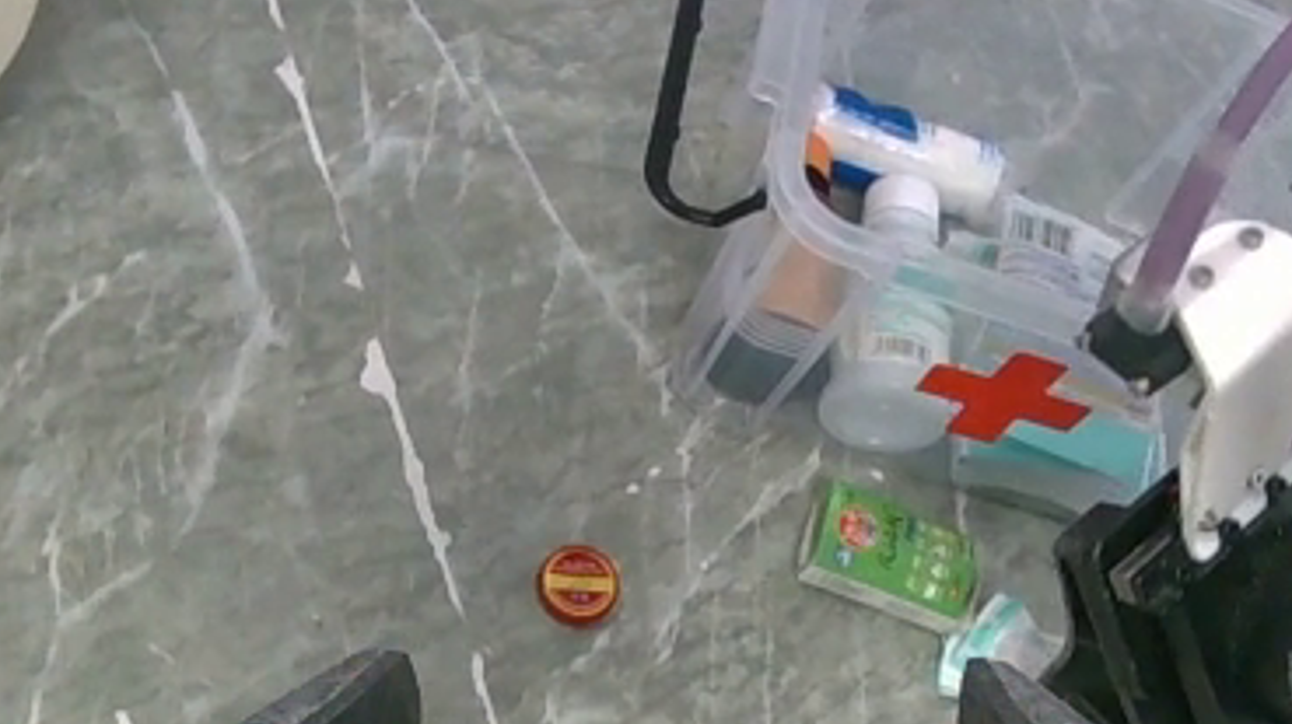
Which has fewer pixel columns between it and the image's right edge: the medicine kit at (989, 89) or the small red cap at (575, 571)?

the medicine kit

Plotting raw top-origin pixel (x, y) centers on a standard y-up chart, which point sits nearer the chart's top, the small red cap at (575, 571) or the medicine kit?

the small red cap

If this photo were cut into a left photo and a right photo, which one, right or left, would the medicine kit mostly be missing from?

left

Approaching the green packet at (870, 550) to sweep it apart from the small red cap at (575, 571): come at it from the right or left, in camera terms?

left

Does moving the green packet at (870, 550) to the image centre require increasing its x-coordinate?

no

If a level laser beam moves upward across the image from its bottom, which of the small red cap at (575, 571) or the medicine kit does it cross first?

the small red cap

